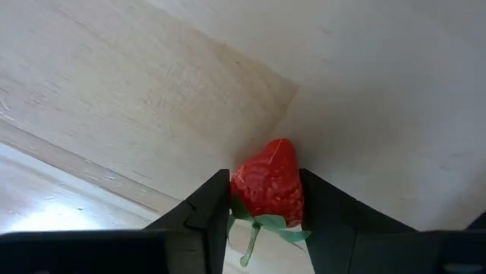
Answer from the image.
Prompt: you're the gripper. is the strawberry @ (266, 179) less than 0.9 cm from your fingertips?
Response: Nope.

